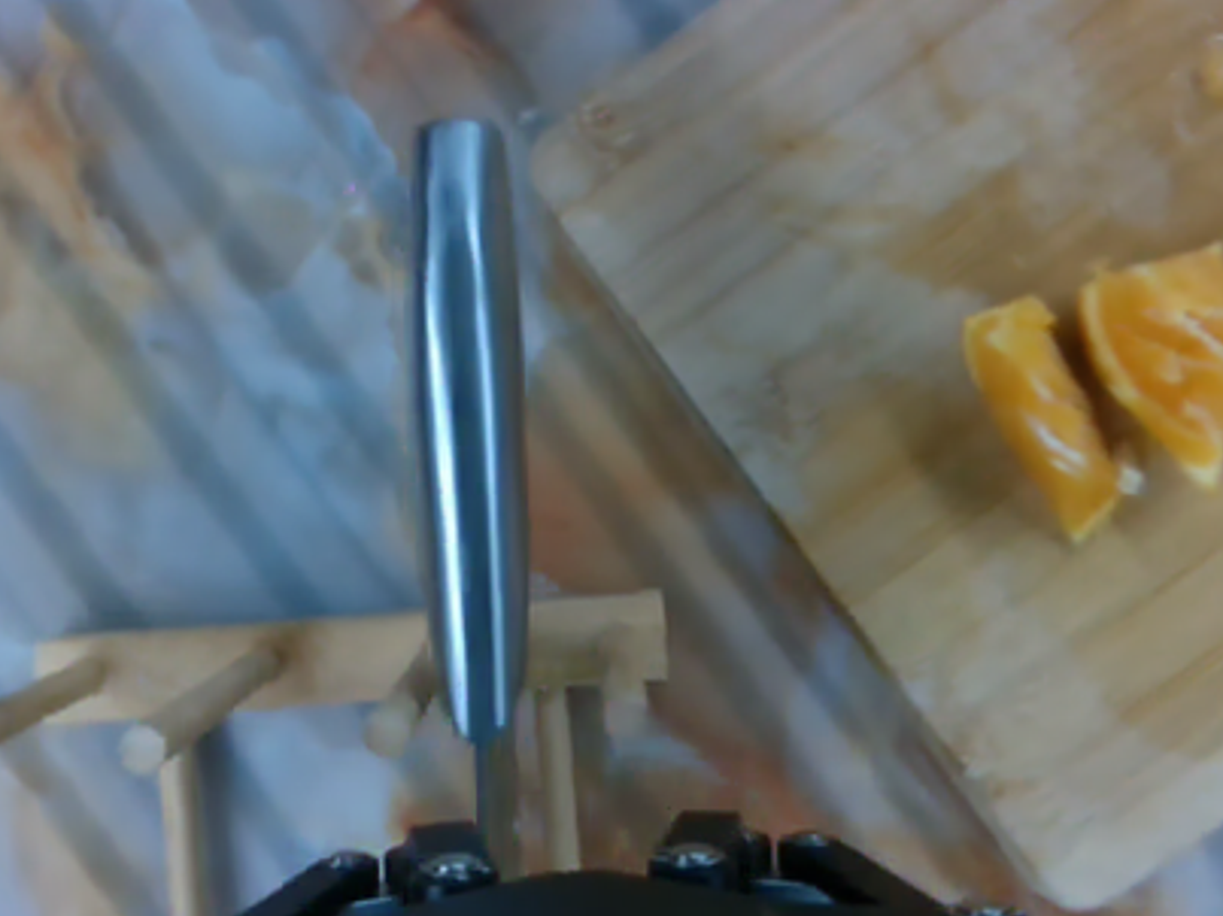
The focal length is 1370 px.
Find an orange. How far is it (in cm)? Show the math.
Location: (1015, 362)
Edges: (996, 306), (1091, 533)
Span in pixels = sqrt((1091 - 996)^2 + (533 - 306)^2) = 246 px
Real span: about 5.9 cm
Distance from the camera = focal length * real span / span in pixels = 1370 * 5.9 / 246 = 32.9 cm
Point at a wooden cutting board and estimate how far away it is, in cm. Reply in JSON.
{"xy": [927, 134], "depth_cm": 32.8}
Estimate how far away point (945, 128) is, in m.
0.328
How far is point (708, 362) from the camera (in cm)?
33.0
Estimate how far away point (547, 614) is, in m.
0.343
